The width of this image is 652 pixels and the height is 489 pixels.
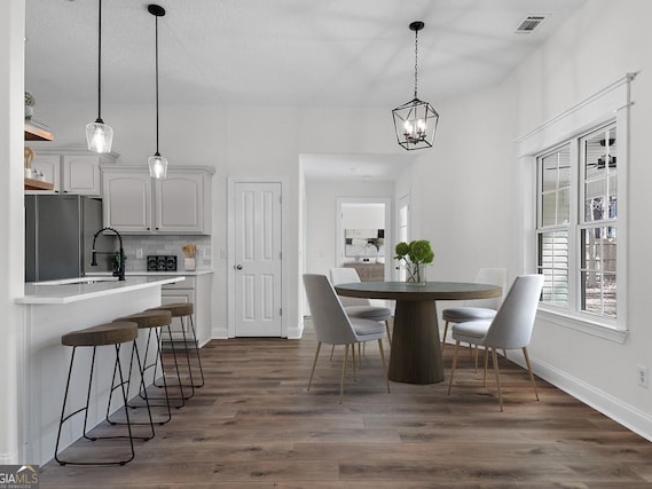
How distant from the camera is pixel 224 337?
536 cm

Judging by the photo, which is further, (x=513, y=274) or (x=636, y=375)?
(x=513, y=274)

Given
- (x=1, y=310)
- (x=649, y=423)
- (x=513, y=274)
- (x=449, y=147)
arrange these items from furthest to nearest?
1. (x=449, y=147)
2. (x=513, y=274)
3. (x=649, y=423)
4. (x=1, y=310)

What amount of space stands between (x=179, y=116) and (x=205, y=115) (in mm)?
317

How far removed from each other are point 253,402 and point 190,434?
0.60 meters

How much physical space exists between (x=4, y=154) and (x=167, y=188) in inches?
118

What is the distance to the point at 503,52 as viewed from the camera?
153 inches

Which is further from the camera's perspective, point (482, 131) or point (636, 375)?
point (482, 131)

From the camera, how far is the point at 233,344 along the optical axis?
5043mm

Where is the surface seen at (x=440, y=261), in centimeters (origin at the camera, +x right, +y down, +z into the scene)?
(136, 20, 519)

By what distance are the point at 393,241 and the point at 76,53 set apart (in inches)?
212

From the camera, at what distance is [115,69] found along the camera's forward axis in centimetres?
429

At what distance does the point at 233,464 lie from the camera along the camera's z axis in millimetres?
2168

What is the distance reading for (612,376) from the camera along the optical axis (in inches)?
110

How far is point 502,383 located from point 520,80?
282 cm

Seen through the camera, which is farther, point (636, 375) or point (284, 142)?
point (284, 142)

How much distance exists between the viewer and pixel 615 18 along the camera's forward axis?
279 centimetres

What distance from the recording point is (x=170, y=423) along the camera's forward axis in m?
2.72

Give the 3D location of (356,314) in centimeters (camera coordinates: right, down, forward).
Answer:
(27, 62, 386)

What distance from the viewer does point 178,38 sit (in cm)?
365

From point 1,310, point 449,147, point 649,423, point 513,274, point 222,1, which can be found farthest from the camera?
point 449,147

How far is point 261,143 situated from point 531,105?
9.90ft

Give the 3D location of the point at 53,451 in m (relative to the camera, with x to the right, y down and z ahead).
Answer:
(-1.41, 1.07, 2.28)
